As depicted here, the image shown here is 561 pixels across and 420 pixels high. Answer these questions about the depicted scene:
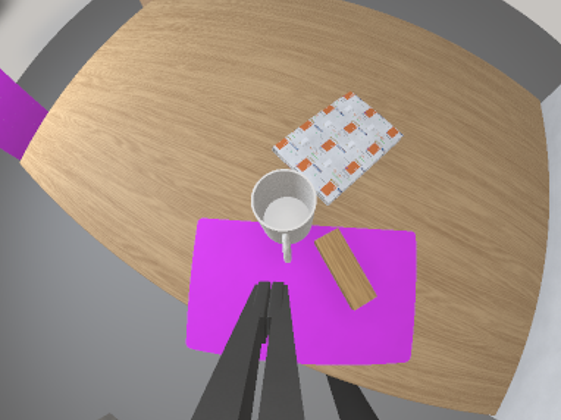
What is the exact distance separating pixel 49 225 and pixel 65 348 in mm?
781

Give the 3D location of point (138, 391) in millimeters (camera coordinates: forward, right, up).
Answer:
(920, -718, -885)

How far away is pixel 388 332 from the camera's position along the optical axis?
1.251 feet

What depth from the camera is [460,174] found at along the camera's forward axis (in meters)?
0.453

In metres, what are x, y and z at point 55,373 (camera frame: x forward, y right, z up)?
(0.938, -1.439, -1.000)

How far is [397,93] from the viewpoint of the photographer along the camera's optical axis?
51.9cm

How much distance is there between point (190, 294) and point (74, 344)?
51.84 inches

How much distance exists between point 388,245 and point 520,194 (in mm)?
400

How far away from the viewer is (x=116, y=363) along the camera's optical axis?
96.4cm

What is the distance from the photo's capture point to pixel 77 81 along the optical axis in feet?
2.123

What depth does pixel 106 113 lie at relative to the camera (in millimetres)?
571

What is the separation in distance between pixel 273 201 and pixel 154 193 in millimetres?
248

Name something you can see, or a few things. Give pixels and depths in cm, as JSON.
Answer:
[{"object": "book", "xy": [338, 146], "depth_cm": 46.8}, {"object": "block", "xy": [345, 269], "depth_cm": 39.2}, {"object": "mug", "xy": [284, 207], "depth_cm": 45.3}]

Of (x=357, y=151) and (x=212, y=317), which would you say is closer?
(x=212, y=317)

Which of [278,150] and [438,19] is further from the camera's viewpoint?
[438,19]

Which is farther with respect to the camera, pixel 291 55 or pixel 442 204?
pixel 291 55

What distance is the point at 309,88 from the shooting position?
1.748 ft

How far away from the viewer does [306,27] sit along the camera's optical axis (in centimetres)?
60.6
